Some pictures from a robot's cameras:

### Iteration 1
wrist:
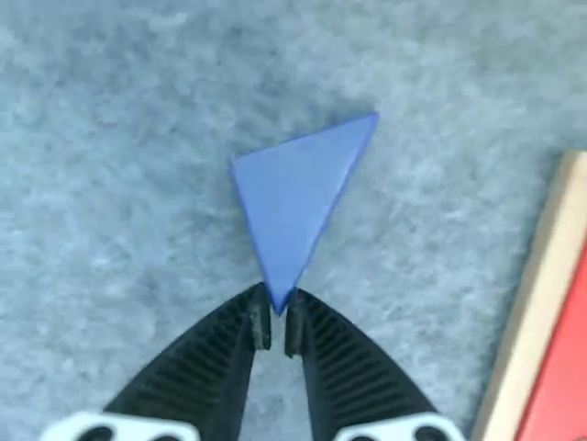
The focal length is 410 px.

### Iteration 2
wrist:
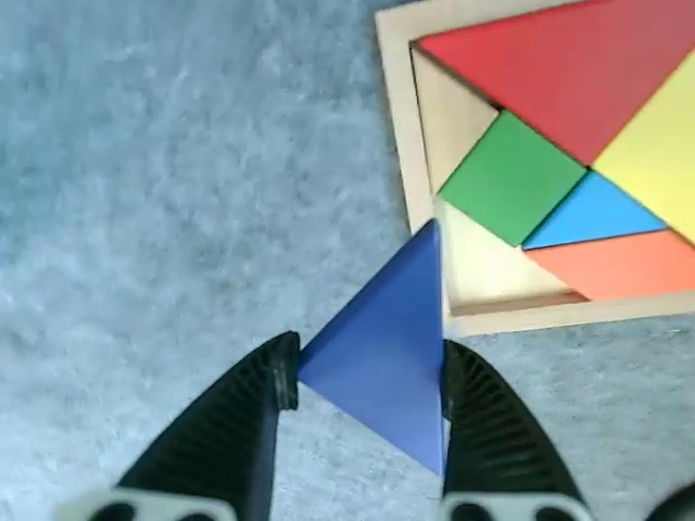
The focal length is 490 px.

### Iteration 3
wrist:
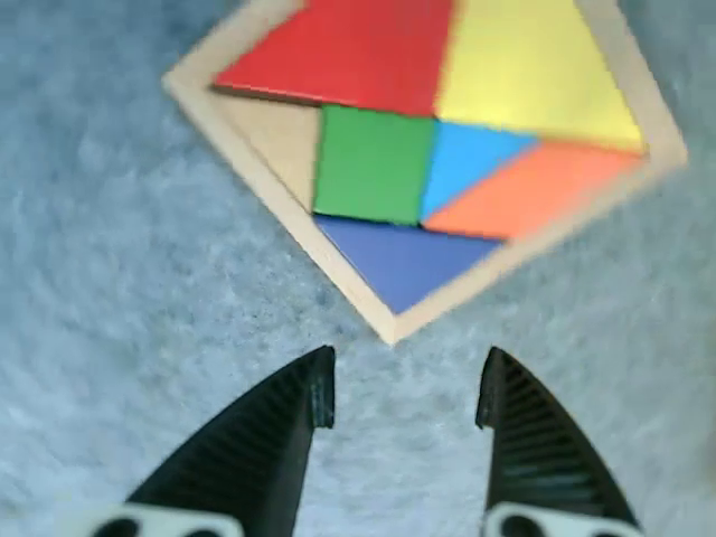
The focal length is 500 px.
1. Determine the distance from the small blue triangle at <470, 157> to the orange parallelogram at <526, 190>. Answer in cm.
2.2
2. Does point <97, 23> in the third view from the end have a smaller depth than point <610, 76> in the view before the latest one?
Yes.
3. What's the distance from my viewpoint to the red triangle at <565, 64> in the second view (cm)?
15.1
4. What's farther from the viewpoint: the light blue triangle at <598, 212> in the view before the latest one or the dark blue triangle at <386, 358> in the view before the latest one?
light blue triangle
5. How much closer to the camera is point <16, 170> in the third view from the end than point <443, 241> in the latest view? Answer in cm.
3.8
